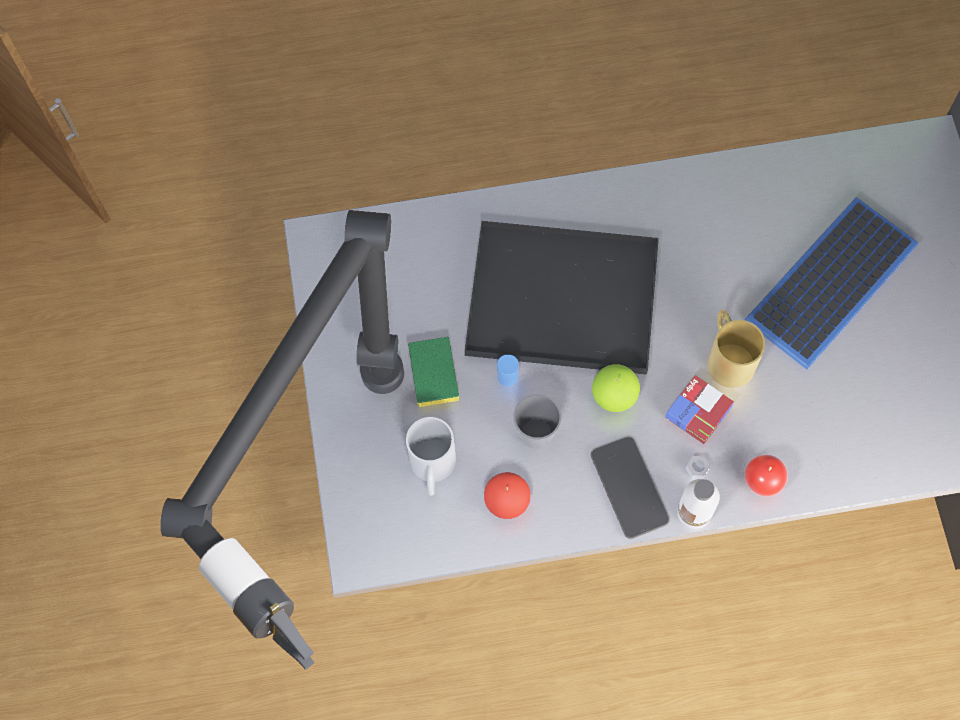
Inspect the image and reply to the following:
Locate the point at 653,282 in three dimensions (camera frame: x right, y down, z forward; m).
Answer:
(0.288, -0.128, 2.441)

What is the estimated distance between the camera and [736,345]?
2.413 m

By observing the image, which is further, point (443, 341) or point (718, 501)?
point (443, 341)

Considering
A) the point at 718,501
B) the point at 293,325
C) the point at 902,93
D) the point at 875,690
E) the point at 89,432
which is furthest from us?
the point at 902,93

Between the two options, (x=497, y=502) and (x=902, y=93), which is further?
(x=902, y=93)

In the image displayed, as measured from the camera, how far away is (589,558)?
9.667 ft

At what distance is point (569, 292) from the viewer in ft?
8.052

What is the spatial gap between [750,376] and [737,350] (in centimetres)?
6.1

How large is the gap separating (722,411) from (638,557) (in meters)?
0.679

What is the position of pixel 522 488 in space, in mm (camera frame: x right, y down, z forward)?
(66, 198, 2272)

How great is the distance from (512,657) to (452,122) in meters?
1.206

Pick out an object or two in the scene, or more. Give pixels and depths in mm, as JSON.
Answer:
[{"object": "tray", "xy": [562, 296], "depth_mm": 2452}, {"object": "box", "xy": [699, 409], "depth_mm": 2349}]

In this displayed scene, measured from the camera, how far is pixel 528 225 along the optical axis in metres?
2.483

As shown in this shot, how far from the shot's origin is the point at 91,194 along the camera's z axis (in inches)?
122.59

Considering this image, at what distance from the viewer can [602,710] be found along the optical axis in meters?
2.837

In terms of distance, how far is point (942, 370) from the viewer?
2395 mm

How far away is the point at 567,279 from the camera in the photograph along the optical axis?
2463mm

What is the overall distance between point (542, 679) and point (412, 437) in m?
0.784
